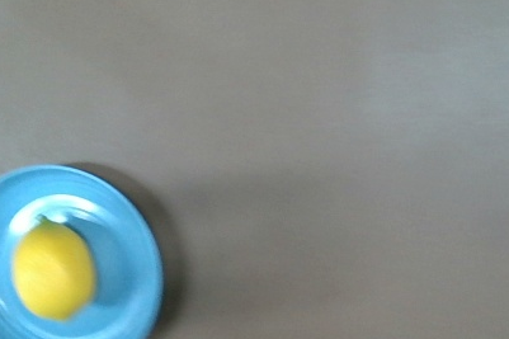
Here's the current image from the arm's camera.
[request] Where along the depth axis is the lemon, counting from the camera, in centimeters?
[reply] 38.7 centimetres, roughly.
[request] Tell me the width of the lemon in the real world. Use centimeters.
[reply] 7.2 centimetres, roughly.
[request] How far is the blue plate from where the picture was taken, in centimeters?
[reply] Looks like 44.2 centimetres.
